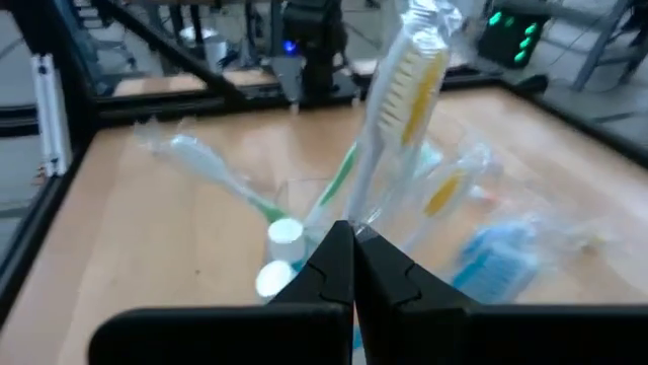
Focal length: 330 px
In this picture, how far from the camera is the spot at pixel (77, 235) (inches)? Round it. 13 inches
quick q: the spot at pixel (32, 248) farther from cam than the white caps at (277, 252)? Yes
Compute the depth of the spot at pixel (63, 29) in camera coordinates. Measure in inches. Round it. 16 inches
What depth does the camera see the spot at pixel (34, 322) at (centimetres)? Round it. 25 centimetres
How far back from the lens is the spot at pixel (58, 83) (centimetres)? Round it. 41 centimetres
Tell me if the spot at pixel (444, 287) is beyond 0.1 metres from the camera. No
